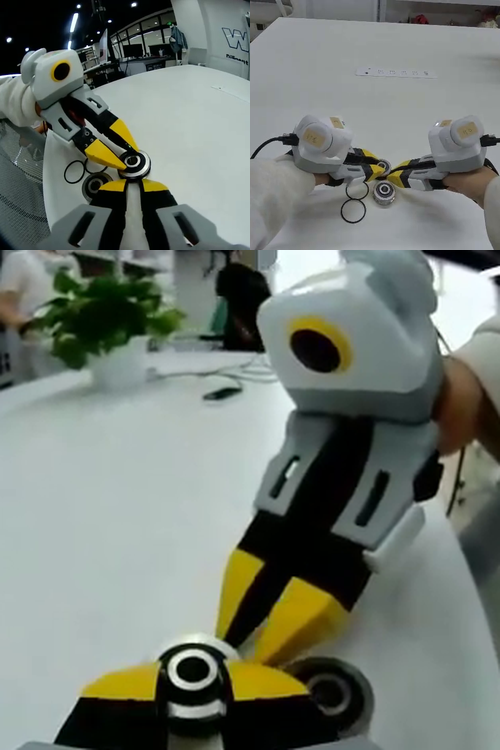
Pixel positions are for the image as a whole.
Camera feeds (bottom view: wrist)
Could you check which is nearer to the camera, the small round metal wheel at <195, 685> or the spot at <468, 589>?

The small round metal wheel at <195, 685>.

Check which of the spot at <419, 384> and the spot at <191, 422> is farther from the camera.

The spot at <191, 422>.

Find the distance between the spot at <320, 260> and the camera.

421 centimeters.

